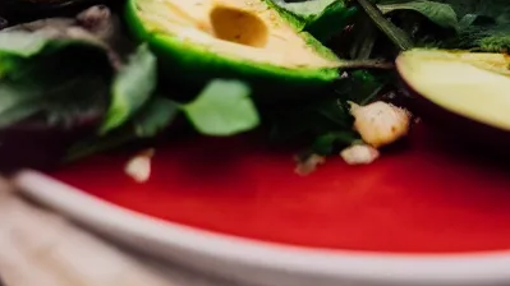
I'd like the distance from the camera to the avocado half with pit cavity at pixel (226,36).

Approx. 43.7 cm.

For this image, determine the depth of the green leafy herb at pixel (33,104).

Approx. 41.2 cm.

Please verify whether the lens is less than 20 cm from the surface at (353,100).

No.

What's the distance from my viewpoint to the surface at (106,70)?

Approx. 42.3 cm.

